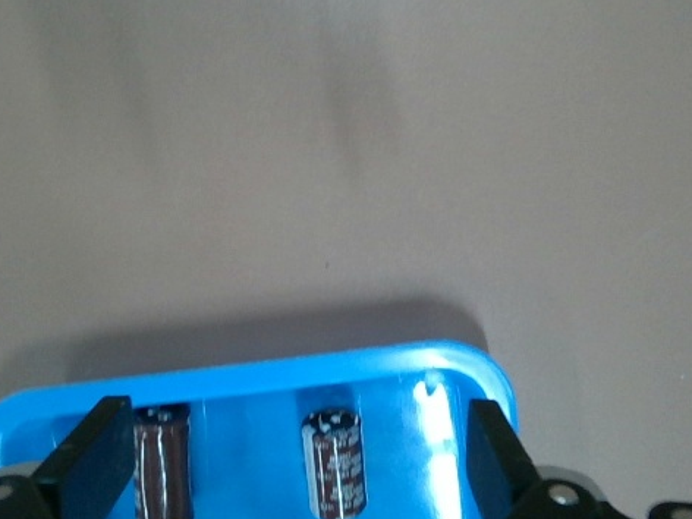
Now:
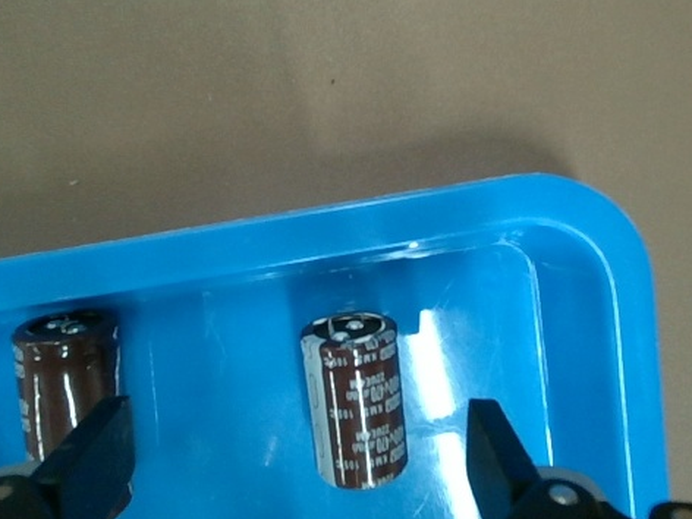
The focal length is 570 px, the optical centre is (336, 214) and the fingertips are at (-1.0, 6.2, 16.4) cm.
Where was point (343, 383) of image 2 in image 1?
[326, 458]
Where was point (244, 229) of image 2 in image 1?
[267, 366]
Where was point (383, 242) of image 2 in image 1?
[354, 377]
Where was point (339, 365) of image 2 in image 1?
[323, 447]
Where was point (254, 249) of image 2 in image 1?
[273, 378]
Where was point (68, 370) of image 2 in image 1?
[161, 444]
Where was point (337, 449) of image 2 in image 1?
[322, 497]
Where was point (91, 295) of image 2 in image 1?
[175, 401]
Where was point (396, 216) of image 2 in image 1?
[361, 362]
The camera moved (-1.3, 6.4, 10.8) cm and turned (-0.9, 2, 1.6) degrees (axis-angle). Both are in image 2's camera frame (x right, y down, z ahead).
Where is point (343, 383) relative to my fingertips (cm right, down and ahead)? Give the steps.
In image 1: (326, 458)
Lens distortion: small
Corrected for the turn = (326, 458) rotated by (0.9, -2, -1.6) degrees = (313, 448)
Disparity in y = 448 - 383 = 65 px
Pixels from centre = 448 - 214 = 234 px
Depth = (focal length * move down - pixels from centre * move ahead) / disparity = (570 * 6.4 - 234 * 10.8) / 65 = (3648 - 2527.2) / 65 = 1120.8 / 65 = 17.2 cm
Right of the camera = (x - centre x) * depth / focal length = (343 - 336) * 17.2 / 570 = 0.2 cm
Down from the camera = (y - centre y) * depth / focal length = (383 - 214) * 17.2 / 570 = 5.1 cm
Offset = (right, down, depth) - fingertips = (0.2, 5.1, 17.2) - (-1.0, 6.2, 16.4) = (1.2, -1.1, 0.8) cm
Between the fingers? maybe
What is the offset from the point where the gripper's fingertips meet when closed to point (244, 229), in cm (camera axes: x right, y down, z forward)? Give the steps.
In image 1: (267, 366)
Lens distortion: small
Corrected for the turn = (267, 366) rotated by (0.9, -2, -1.6) degrees = (251, 359)
Disparity in y = 359 - 229 = 130 px
Pixels from centre = 359 - 214 = 145 px
Depth = (focal length * move down - pixels from centre * move ahead) / disparity = (570 * 6.4 - 145 * 10.8) / 130 = (3648 - 1566) / 130 = 2082 / 130 = 16.0 cm
Right of the camera = (x - centre x) * depth / focal length = (244 - 336) * 16.0 / 570 = -2.6 cm
Down from the camera = (y - centre y) * depth / focal length = (229 - 214) * 16.0 / 570 = 0.4 cm
Offset = (right, down, depth) - fingertips = (-2.6, 0.4, 16.0) - (-1.0, 6.2, 16.4) = (-1.6, -5.8, -0.4) cm
Between the fingers? no
